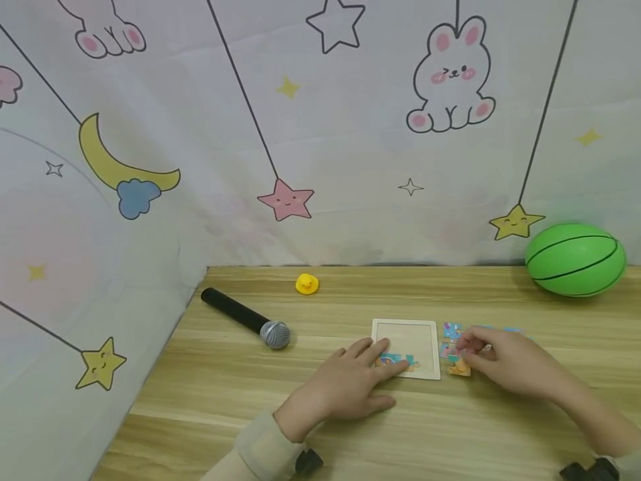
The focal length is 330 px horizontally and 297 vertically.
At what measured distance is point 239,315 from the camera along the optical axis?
647 millimetres

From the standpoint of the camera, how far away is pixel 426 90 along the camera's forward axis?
414mm

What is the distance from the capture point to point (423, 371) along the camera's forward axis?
50.7cm

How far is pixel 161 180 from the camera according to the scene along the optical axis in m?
0.617

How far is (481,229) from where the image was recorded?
594 millimetres

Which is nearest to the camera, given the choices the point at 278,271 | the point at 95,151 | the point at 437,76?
the point at 437,76

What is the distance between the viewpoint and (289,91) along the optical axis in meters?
0.451

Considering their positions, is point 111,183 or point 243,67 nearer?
point 243,67

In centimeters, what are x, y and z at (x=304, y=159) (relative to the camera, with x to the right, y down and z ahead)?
(-2.7, -14.5, 52.4)

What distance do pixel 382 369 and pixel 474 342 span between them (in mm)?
141

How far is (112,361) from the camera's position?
53.2 cm

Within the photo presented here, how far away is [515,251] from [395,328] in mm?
282

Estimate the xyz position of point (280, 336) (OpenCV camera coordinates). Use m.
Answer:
(-0.071, 0.186, 0.572)

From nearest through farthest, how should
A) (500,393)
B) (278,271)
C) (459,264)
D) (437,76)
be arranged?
(437,76), (500,393), (459,264), (278,271)

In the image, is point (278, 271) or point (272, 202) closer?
point (272, 202)

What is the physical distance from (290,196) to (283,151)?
94mm

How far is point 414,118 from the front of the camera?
0.444 m

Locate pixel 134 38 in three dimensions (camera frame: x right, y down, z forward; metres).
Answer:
(-0.239, -0.289, 0.421)

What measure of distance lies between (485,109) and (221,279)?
1.994ft

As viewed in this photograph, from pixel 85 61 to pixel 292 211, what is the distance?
385 millimetres

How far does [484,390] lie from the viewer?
47.5cm

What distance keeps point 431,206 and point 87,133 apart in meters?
0.579

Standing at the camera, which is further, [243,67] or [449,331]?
[449,331]
